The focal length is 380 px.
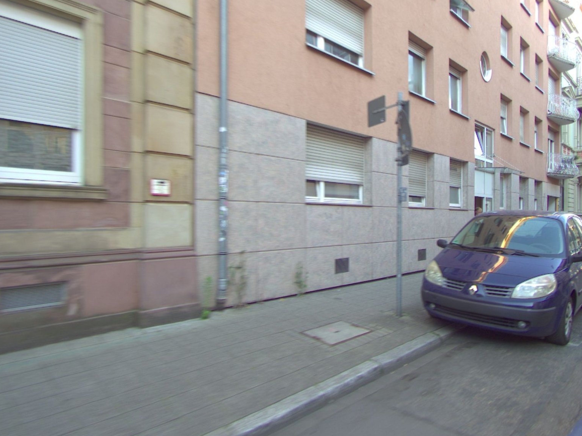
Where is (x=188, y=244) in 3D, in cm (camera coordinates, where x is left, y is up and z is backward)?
(138, -35, -515)

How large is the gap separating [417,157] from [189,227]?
6.72 meters

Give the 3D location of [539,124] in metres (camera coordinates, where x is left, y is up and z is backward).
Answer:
(-11.61, 4.19, -17.28)

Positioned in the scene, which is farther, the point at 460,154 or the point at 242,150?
the point at 460,154

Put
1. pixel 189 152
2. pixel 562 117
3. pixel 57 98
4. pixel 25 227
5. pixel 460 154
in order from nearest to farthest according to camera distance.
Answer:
pixel 25 227 < pixel 57 98 < pixel 189 152 < pixel 460 154 < pixel 562 117

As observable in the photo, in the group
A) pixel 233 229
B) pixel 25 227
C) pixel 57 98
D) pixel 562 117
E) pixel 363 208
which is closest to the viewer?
pixel 25 227

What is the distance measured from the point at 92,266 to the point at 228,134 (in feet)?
8.20

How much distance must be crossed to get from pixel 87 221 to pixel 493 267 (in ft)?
16.0

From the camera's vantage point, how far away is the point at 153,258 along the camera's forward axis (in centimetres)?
474

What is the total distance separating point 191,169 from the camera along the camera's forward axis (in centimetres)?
519

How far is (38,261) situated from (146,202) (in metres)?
1.30

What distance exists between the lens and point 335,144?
7.51m

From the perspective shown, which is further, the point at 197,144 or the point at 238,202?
the point at 238,202

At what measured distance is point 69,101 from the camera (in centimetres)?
447

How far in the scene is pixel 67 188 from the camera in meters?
4.25

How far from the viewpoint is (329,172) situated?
24.4 feet

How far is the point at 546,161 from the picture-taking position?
17273 millimetres

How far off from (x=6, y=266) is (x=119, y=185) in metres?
1.39

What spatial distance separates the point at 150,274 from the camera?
4.73 meters

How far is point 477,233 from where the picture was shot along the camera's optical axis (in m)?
5.60

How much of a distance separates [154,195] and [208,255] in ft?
3.65

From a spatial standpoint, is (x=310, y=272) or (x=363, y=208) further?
(x=363, y=208)

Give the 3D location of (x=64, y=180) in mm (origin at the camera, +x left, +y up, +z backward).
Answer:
(2646, 426, -4491)
